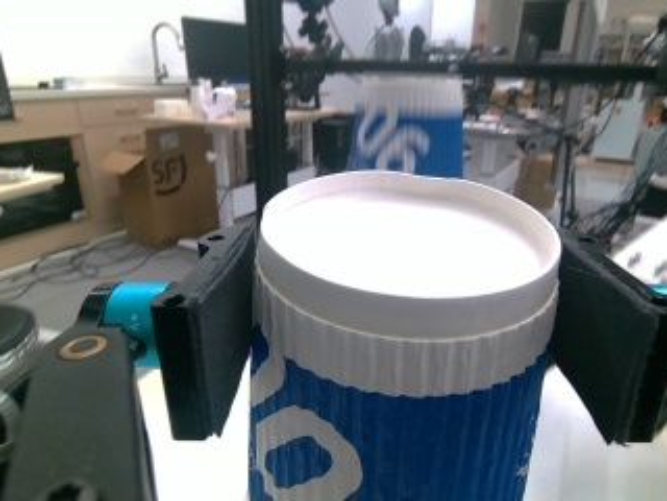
Input: The spot at (19, 59) and the spot at (294, 330): distance?
(1) 3.3 m
(2) 5.3 m
Output: (1) 3.3 m
Input: nearer the camera? the held cup at pixel (403, 345) or the spot at (513, 211)
(1) the held cup at pixel (403, 345)
(2) the spot at (513, 211)
Output: (1) the held cup at pixel (403, 345)
Input: Give the range difference of the spot at (595, 153) relative to the spot at (420, 418).
(1) 9.9 m
(2) 5.0 m
(3) 2.5 m
Output: (2) 5.0 m
